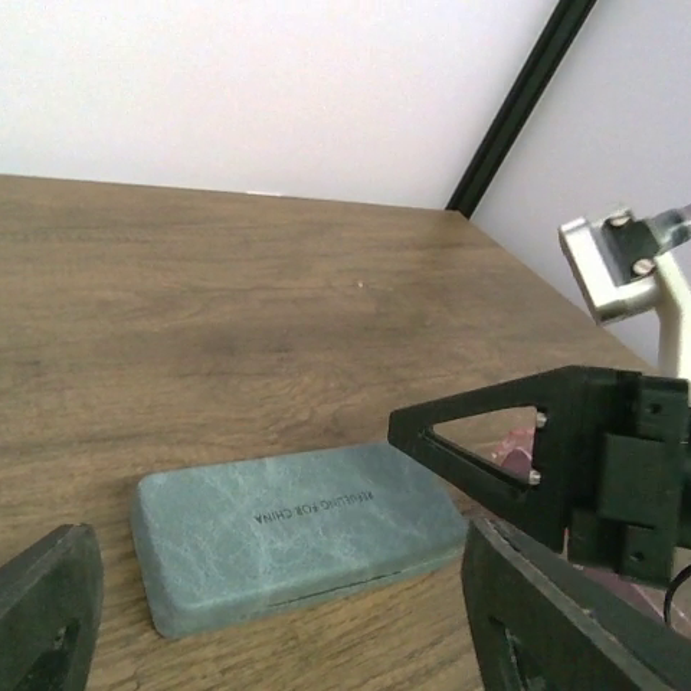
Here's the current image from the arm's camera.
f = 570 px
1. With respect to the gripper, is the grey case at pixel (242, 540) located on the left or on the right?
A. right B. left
B
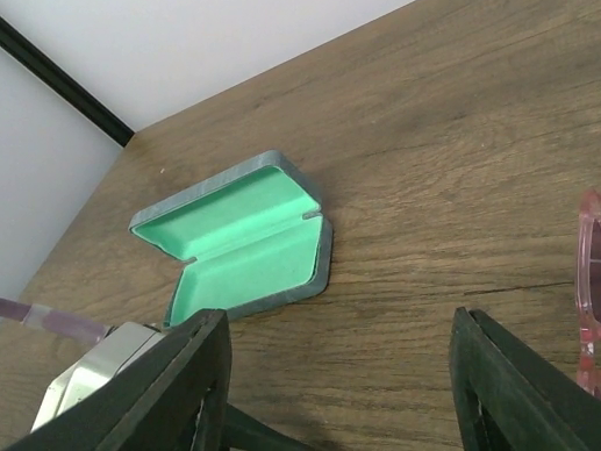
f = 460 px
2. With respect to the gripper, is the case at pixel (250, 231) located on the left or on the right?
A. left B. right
A
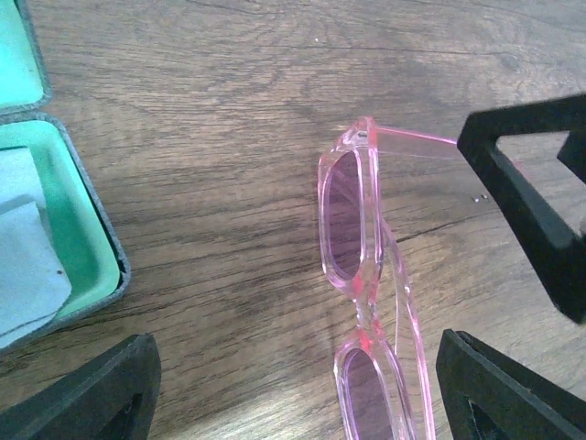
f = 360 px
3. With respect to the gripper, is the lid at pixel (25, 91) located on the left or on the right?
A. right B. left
B
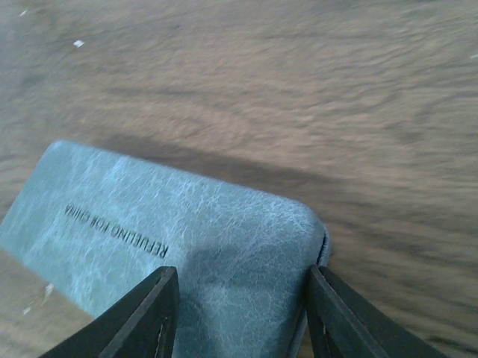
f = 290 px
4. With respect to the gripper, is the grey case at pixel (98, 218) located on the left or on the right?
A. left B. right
A
